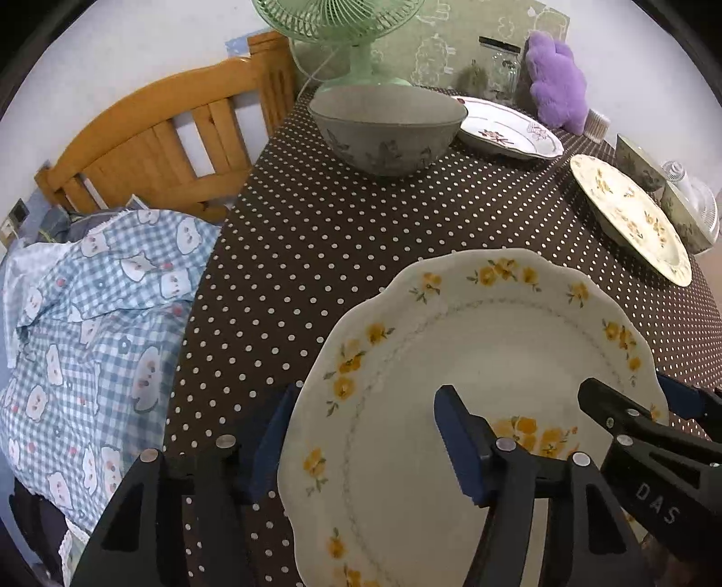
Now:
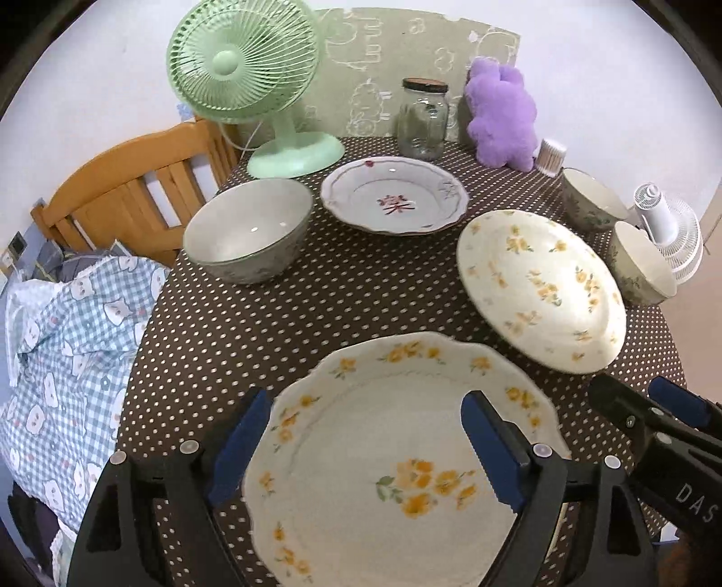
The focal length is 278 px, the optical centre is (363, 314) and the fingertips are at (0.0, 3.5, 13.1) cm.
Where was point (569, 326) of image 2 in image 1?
[652, 255]
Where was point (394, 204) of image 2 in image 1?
[494, 137]
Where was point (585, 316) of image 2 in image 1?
[660, 249]
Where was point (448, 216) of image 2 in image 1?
[546, 153]
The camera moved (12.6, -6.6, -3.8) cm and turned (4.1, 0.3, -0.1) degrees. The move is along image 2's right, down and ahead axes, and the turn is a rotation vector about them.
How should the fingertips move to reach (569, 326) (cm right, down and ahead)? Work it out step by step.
Same point in image 1: (652, 255)
Lens distortion: too large to triangulate
Estimated depth ≈ 22.1 cm
Right of the camera ≈ 20.5 cm
Down from the camera ≈ 1.2 cm
From the fingertips = (right, down, depth) − fingertips = (20.5, 1.2, 22.1) − (0.0, 3.5, 13.1) = (20.5, -2.3, 9.0) cm
Between the fingers? no
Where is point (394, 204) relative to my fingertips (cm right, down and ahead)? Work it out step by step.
Same point in image 1: (494, 137)
Lens distortion: too large to triangulate
Estimated depth ≈ 32.3 cm
Right of the camera ≈ 3.8 cm
Down from the camera ≈ -13.6 cm
From the fingertips = (right, down, depth) − fingertips = (3.8, -13.6, 32.3) − (0.0, 3.5, 13.1) = (3.8, -17.1, 19.2) cm
Between the fingers? no
